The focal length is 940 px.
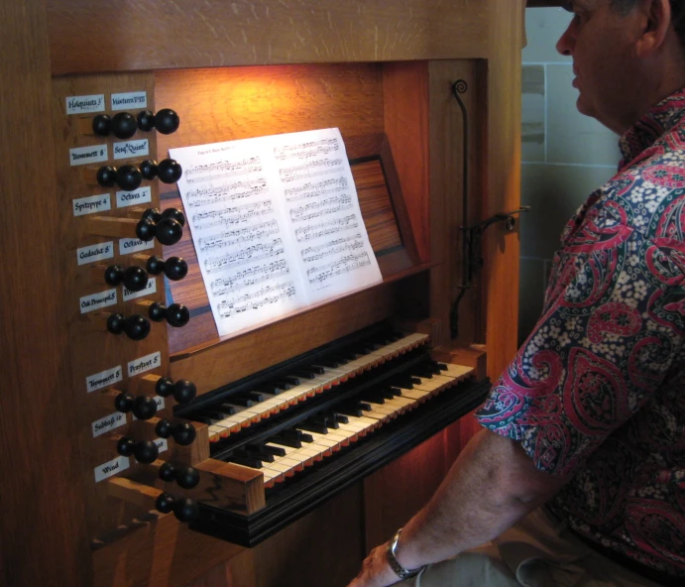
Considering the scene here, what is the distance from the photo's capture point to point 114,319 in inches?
63.1

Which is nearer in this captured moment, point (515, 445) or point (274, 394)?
point (515, 445)

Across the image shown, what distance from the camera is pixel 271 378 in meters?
2.17

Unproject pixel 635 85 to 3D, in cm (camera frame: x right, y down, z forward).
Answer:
(47, -33, 151)

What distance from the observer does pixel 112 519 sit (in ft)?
5.65

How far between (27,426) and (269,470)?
50cm

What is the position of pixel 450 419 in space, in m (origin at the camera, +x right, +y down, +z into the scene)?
(0.27, 0.31, 2.30)

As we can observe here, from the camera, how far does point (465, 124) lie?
2553mm

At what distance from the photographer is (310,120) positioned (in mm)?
2324

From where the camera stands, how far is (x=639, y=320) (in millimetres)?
1278

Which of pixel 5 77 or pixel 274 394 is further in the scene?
pixel 274 394

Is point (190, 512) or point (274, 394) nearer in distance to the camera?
point (190, 512)

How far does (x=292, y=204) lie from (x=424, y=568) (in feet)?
3.07

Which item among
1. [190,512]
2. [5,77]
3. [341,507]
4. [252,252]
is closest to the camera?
[5,77]

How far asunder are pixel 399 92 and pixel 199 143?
725 millimetres

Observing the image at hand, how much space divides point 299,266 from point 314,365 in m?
0.26

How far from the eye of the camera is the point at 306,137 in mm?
2289

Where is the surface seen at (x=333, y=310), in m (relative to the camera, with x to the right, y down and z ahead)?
(-0.02, 0.04, 2.37)

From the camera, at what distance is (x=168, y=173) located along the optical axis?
62.6 inches

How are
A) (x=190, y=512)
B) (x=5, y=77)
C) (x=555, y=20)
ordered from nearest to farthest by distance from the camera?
1. (x=5, y=77)
2. (x=190, y=512)
3. (x=555, y=20)

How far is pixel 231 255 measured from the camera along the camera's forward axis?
6.63ft

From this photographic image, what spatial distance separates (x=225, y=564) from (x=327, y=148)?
1.03m

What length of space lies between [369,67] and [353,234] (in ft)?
1.58
